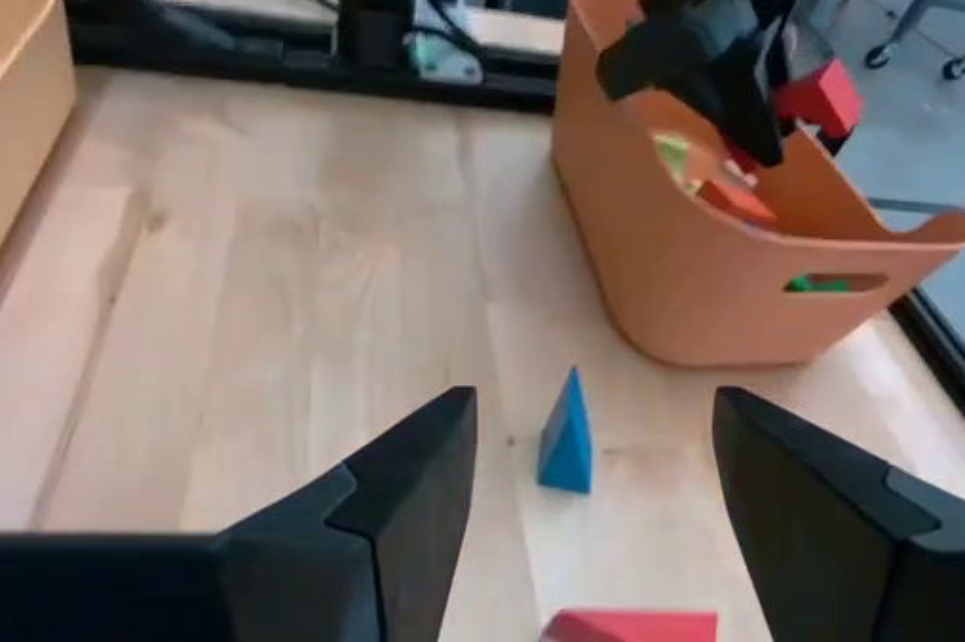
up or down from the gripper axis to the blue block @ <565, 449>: down
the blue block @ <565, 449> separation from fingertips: 17.0 cm
